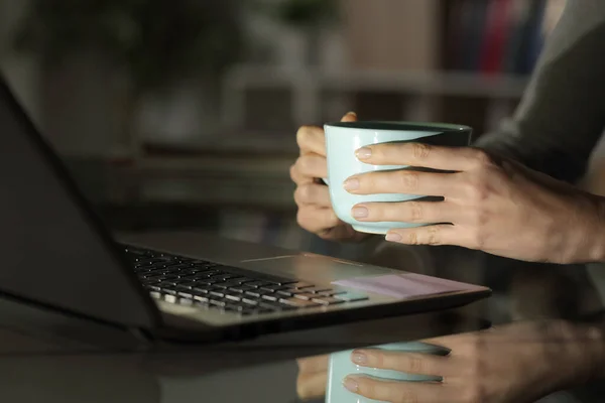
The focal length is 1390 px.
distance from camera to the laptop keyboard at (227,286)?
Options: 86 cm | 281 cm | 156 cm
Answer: 86 cm
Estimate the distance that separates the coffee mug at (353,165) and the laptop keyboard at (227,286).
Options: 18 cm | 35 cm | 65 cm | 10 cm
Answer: 18 cm
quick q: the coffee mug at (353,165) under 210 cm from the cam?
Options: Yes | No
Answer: Yes
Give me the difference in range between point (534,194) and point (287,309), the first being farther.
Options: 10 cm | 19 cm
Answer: 19 cm
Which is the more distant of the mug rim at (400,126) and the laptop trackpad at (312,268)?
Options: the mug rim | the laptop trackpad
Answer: the mug rim
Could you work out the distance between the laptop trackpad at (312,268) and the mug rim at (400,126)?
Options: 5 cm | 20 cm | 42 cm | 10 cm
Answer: 20 cm
